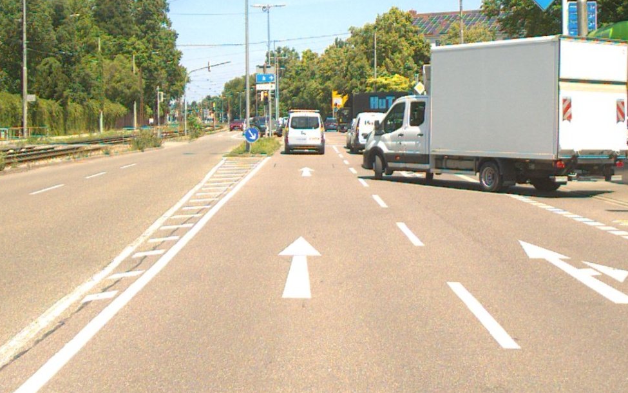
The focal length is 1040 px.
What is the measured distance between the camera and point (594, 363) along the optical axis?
6.85 m

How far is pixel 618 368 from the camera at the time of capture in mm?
6752

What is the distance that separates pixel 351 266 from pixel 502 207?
8524 millimetres

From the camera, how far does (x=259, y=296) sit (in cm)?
932

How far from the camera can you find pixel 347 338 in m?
7.49

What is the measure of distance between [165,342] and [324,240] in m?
6.55

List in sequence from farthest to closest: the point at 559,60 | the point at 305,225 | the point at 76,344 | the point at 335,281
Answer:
the point at 559,60 → the point at 305,225 → the point at 335,281 → the point at 76,344

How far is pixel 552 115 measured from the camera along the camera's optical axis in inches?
879

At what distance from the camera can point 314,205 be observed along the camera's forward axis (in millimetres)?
19360

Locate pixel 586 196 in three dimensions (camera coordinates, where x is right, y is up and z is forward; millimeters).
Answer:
(6080, 8, 23202)

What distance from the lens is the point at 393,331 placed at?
7.83 meters

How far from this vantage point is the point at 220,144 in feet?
142

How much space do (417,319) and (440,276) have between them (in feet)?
8.11

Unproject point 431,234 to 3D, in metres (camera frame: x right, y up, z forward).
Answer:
(1.64, -0.50, 14.59)

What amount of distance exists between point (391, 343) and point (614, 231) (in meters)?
8.62

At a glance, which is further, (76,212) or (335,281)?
(76,212)

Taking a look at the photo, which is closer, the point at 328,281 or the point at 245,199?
the point at 328,281

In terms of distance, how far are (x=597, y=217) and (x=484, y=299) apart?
349 inches

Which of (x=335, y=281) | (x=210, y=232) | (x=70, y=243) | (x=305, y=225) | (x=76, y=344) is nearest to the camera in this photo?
(x=76, y=344)

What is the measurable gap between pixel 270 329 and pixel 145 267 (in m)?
3.63

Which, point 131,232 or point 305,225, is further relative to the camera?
point 305,225

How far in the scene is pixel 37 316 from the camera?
8.36 metres

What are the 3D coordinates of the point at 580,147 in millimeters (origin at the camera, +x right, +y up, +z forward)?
(5747, 1000, 22332)
